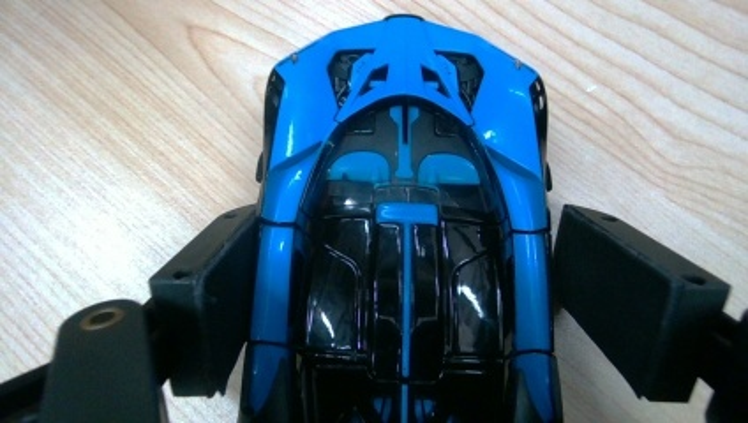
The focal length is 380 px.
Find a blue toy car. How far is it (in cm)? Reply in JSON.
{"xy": [401, 335], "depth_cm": 6.6}
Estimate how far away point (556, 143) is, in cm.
11.4
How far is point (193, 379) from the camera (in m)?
0.064
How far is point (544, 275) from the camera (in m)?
0.074
